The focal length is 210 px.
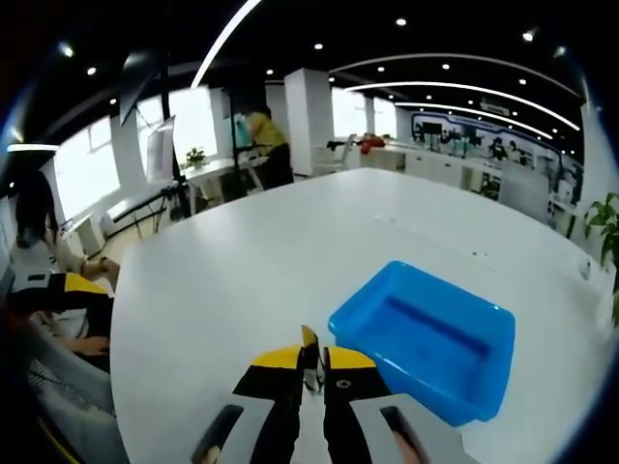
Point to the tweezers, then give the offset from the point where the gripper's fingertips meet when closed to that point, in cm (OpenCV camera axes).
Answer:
[309, 357], offset (-0.5, -0.8, -3.6)

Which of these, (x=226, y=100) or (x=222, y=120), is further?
(x=222, y=120)

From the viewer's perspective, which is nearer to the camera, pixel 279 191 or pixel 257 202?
pixel 257 202

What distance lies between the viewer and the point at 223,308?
9.71 inches

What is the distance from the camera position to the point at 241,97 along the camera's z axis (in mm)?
1298

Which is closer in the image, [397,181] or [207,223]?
[207,223]

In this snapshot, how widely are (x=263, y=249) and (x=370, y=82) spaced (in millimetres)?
5550

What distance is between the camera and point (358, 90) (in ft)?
14.012

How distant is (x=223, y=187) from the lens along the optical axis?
2438mm

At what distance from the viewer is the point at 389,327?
0.675 ft

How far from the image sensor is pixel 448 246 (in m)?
0.337

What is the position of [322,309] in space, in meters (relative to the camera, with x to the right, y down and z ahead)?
(0.012, 0.076, 0.241)

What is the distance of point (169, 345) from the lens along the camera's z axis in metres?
0.188

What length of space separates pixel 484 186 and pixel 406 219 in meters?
4.439

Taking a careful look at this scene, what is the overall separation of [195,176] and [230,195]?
2.274ft

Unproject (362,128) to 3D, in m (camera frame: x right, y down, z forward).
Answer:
(1.372, -3.290, 4.884)

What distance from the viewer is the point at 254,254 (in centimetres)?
35.7

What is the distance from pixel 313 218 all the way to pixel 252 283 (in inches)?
9.39
